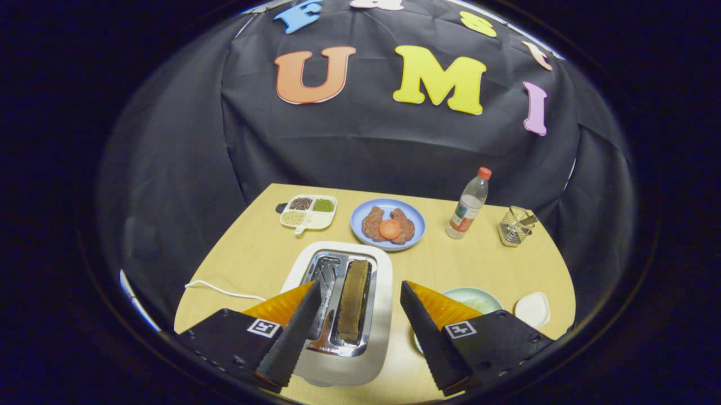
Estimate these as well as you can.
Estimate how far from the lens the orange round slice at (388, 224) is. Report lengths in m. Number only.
0.471
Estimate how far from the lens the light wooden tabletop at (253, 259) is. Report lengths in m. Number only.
0.354
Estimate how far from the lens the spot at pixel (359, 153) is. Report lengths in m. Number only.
0.674
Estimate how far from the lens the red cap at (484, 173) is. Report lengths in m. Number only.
0.348
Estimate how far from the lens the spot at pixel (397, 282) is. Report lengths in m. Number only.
0.351
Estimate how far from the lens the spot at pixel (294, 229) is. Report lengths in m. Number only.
0.461
